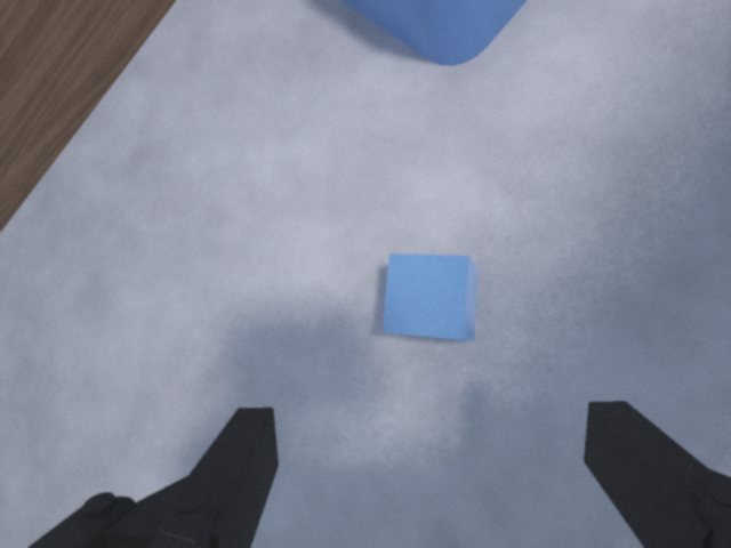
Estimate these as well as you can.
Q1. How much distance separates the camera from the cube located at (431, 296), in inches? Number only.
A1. 7.8

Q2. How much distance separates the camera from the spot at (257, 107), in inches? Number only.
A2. 11.7

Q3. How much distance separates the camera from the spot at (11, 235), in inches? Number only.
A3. 14.5

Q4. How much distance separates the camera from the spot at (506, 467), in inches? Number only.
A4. 8.3

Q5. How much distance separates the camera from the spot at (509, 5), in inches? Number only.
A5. 9.2

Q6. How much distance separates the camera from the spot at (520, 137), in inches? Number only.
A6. 9.1

